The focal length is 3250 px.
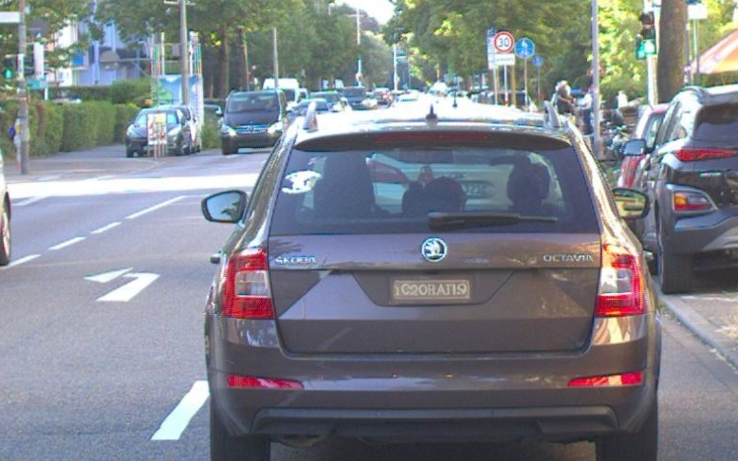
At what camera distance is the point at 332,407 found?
11353 millimetres

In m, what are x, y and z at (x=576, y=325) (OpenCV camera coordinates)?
(0.73, 0.33, 11.44)

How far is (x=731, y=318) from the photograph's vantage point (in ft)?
71.6

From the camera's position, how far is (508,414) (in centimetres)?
1137

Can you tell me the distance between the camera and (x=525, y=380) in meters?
11.4

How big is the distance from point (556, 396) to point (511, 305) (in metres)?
0.35

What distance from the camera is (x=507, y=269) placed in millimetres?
11423

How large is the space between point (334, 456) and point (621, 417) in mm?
1071

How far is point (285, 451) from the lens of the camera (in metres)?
12.1

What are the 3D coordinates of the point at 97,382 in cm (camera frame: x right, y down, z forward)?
(-144, 80, 1727)

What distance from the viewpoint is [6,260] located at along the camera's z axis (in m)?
29.3

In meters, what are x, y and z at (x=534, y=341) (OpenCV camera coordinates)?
(0.58, 0.39, 11.43)

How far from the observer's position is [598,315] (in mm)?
11471

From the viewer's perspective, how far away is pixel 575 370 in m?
11.4

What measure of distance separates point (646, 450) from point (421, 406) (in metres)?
1.12

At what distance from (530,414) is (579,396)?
0.58ft
